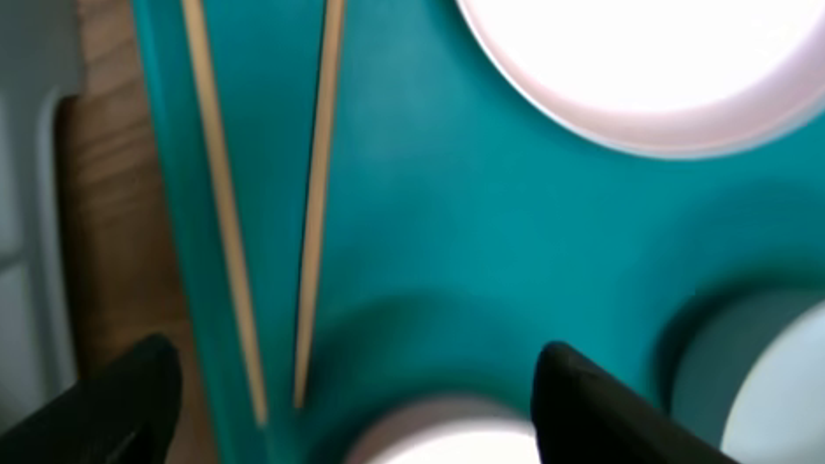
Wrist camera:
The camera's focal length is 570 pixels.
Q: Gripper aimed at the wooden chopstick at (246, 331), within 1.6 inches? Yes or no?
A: No
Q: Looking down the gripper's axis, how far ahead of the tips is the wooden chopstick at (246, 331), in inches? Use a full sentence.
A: Moving straight along its axis, the tool tip reaches the level of the wooden chopstick at (246, 331) after 4.1 inches.
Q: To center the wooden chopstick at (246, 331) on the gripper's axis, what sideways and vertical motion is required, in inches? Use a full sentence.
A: The alignment correction needed for the wooden chopstick at (246, 331) in the gripper frame is 1.8 inches left and 3.5 inches down.
